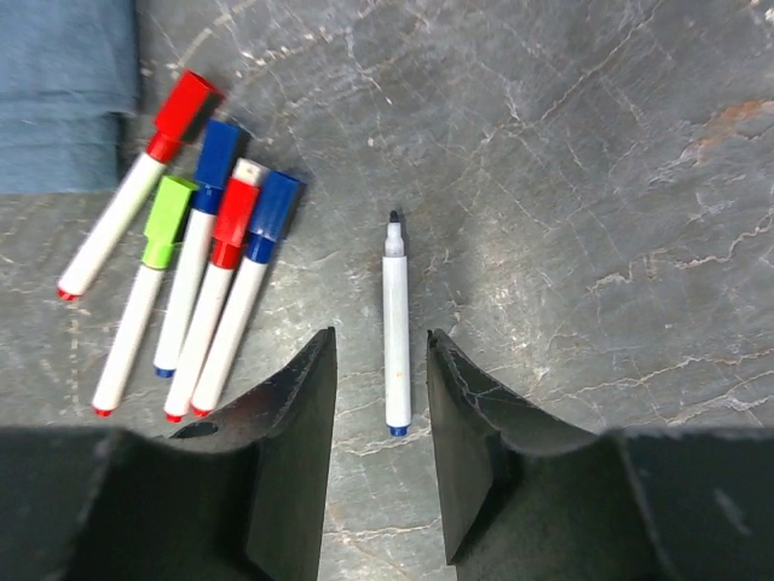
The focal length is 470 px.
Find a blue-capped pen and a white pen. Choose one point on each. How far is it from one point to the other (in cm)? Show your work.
Blue-capped pen: at (281, 193), depth ≈ 16.8 cm
White pen: at (393, 263), depth ≈ 17.3 cm
Gap across the image ≈ 4.7 cm
Depth gap = 17.3 − 16.8 = 0.5 cm
Distance = √(gap across the image² + depth gap²) = √(4.7² + 0.5²) = 4.7 cm
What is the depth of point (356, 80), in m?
0.17
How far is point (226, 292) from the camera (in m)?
0.19
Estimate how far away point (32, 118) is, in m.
0.15
